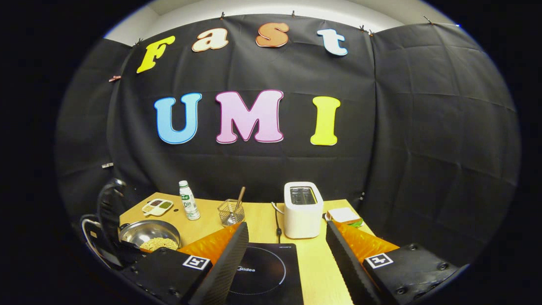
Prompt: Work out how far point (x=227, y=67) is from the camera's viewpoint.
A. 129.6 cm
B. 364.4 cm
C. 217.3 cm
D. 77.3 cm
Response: D

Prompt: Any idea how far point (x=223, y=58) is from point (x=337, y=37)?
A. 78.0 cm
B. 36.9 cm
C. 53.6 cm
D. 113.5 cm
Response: A

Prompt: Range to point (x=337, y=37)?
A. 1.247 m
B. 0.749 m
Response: B

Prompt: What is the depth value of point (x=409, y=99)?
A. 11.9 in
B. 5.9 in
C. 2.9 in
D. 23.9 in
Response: D

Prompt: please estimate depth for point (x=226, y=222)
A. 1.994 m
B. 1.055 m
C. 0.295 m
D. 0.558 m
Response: D

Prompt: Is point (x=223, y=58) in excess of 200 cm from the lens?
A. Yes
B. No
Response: B

